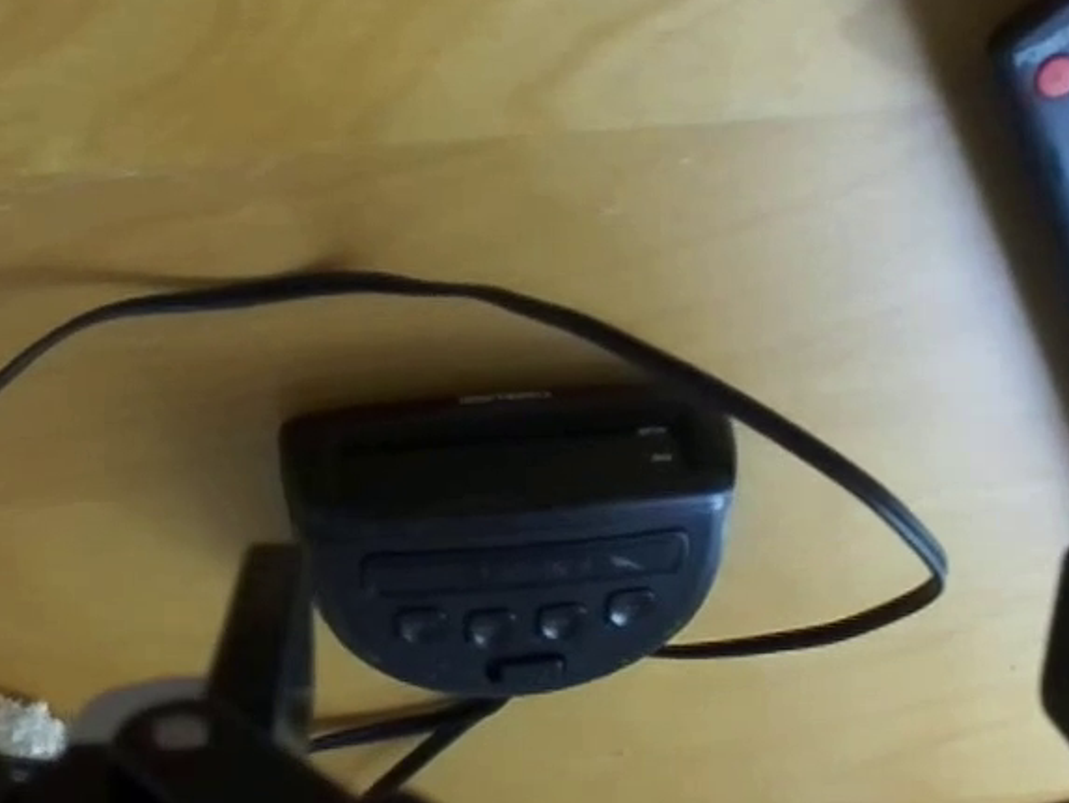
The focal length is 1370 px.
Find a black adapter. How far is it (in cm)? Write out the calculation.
Location: (513, 527)
Endpoints: (502, 393), (528, 694)
Span in the image = √((528 − 502)² + (694 − 393)²) = 302 px
Real span ≈ 6.7 cm
Distance from the camera = focal length × real span / span in the image = 1370 × 6.7 / 302 = 30.4 cm
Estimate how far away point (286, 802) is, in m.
0.103
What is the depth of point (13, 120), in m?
0.273
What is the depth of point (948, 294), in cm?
31.0
